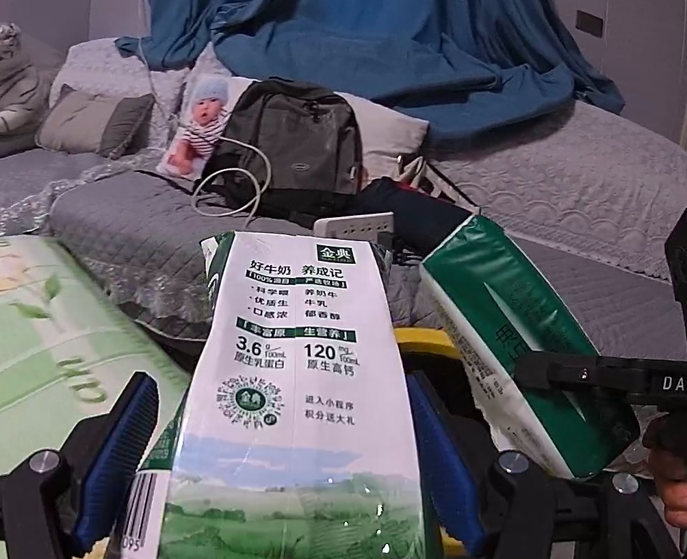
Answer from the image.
farther from camera (the green-and-white tissue pack at (506, 329) vs the spot at (514, 479)) - The green-and-white tissue pack at (506, 329)
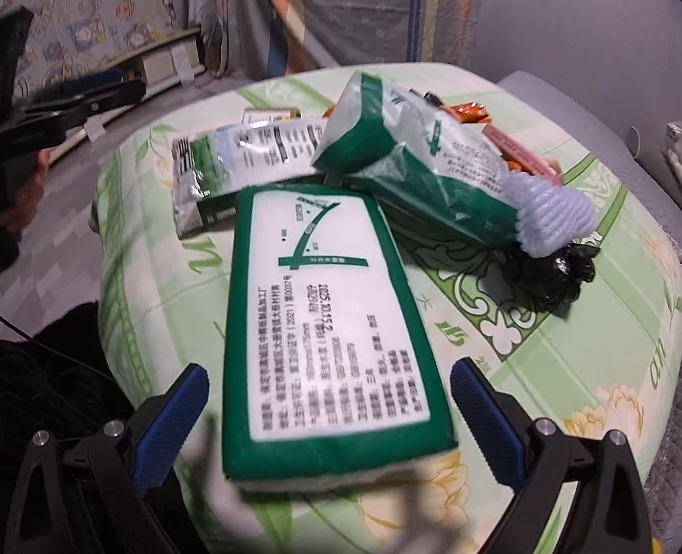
farther from camera (the spot at (142, 231) vs the spot at (262, 456)) - The spot at (142, 231)
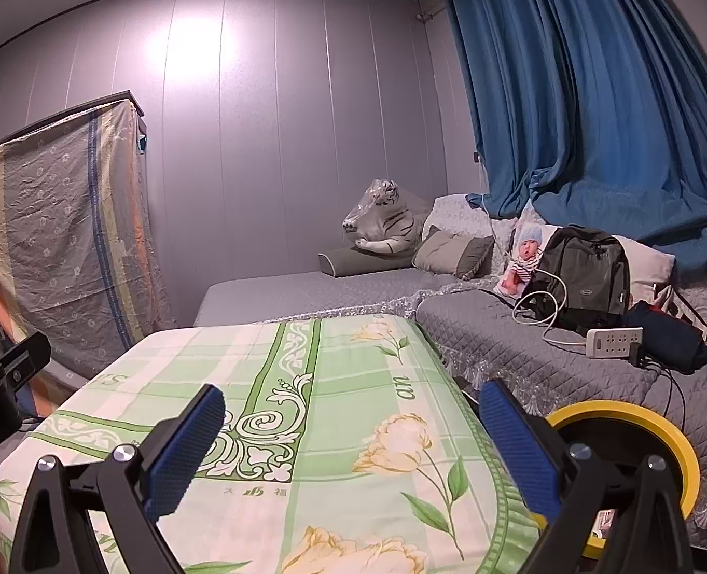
farther from camera (the wrapped tiger plush at (383, 224) vs the green-and-cream floral cloth at (300, 488)) - The wrapped tiger plush
